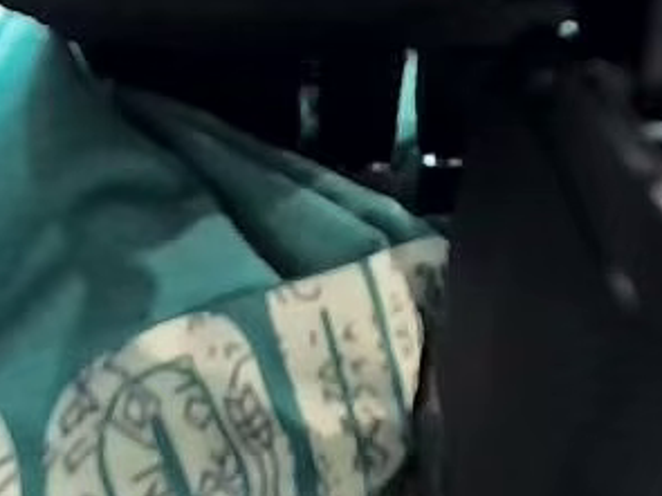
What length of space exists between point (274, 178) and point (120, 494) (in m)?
0.041

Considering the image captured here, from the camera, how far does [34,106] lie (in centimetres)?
8.2

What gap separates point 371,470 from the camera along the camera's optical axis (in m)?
0.081

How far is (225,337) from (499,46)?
0.043 m

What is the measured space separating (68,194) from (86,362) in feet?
0.068

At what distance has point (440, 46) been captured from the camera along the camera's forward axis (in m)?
0.065

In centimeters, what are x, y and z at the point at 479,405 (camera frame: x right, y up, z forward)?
(1.4, -1.4, 6.5)

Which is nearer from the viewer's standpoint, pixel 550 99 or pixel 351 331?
pixel 550 99

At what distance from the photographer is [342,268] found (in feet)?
0.270

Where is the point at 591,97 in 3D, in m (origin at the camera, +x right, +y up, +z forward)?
(0.019, 0.011, 0.050)

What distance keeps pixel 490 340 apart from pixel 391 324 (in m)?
0.019

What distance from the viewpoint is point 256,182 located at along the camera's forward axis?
87 mm

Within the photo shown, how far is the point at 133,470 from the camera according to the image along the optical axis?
0.247ft

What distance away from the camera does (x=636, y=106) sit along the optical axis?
52mm

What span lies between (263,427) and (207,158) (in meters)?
0.034

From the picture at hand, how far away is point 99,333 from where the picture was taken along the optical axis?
7.8 centimetres

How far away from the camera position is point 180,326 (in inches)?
3.04

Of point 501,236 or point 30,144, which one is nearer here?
point 501,236

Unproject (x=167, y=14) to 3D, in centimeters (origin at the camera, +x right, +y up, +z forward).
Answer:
(-1.5, 2.1, 5.8)

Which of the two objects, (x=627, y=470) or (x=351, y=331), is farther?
(x=351, y=331)
